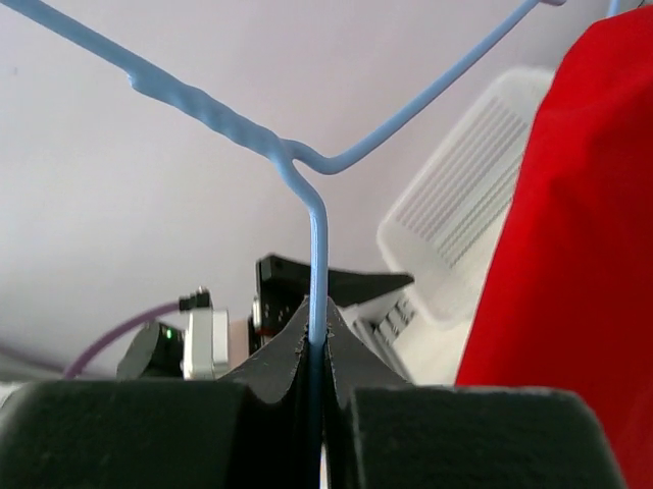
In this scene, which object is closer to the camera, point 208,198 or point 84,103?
point 84,103

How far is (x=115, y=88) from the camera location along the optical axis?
479 millimetres

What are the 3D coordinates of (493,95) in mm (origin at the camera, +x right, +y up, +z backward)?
(257, 236, -611)

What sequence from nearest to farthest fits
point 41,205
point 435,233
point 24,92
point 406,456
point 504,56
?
point 406,456 < point 24,92 < point 41,205 < point 504,56 < point 435,233

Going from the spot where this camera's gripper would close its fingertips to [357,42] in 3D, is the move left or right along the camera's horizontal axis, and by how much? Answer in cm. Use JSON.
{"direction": "right", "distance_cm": 4.6}

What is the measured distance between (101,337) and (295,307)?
487 mm

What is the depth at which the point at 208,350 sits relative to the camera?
0.794 feet

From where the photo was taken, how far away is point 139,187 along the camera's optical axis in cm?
55.0

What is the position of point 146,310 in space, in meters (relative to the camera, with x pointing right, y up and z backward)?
(-0.298, -0.103, -0.659)

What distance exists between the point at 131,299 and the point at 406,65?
21.86 inches

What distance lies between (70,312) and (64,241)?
0.424 ft

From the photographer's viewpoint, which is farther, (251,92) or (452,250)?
(452,250)

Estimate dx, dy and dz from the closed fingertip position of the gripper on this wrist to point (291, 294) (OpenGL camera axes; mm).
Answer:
(-25, -18, -180)

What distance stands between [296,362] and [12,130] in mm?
556

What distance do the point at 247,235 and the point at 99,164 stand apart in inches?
9.01

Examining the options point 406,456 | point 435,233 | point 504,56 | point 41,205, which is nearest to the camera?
point 406,456

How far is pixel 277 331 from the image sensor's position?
0.988ft

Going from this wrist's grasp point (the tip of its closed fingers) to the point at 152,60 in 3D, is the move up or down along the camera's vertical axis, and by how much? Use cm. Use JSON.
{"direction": "up", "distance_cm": 24.5}

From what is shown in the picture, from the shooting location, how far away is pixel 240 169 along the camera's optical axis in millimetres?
581

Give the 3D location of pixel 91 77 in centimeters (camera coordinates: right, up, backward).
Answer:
(-27.7, 20.1, -46.6)

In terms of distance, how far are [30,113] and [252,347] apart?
0.416 meters

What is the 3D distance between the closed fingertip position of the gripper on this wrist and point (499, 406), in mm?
118

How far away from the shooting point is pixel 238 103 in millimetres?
531

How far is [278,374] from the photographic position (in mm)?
80

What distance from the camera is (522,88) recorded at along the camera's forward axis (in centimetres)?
58.3

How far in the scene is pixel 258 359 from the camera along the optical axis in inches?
3.52

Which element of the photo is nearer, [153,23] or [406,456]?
[406,456]
